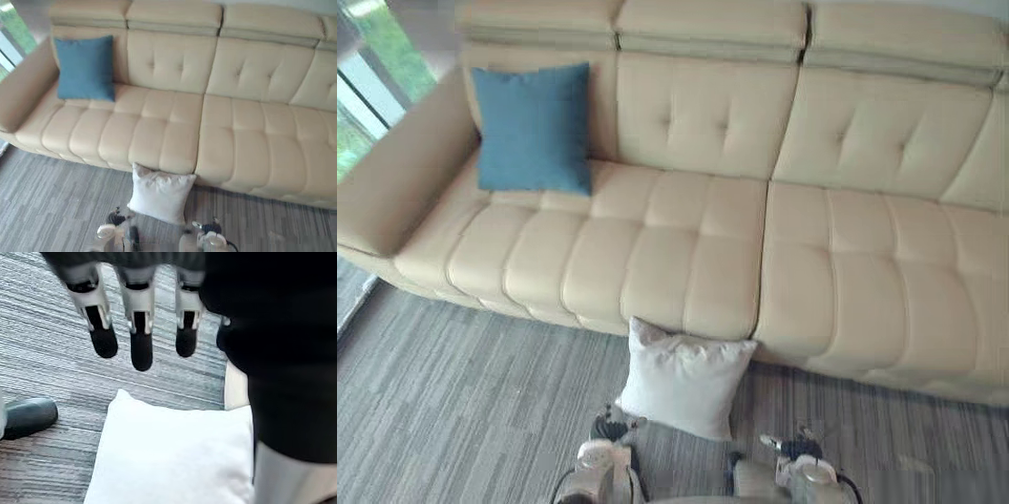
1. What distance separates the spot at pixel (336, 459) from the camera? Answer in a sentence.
I'd say 57 mm.
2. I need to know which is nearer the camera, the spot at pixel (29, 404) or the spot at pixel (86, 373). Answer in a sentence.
I'd say the spot at pixel (29, 404).
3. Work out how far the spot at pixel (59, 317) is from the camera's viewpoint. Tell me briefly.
610 mm, roughly.
